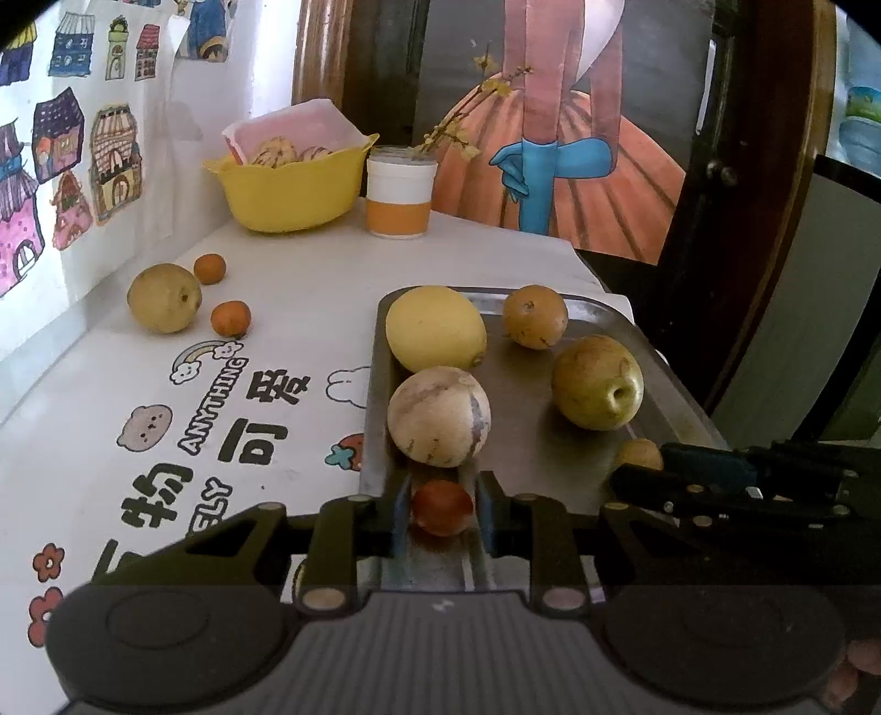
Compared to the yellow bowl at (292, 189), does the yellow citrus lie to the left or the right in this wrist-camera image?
right
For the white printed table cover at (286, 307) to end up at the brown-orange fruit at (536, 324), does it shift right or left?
right
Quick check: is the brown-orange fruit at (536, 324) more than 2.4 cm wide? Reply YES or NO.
YES
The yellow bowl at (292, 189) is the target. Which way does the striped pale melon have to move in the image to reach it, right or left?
left
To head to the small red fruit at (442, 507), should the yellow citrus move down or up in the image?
down
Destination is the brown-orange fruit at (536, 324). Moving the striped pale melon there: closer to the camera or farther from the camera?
farther
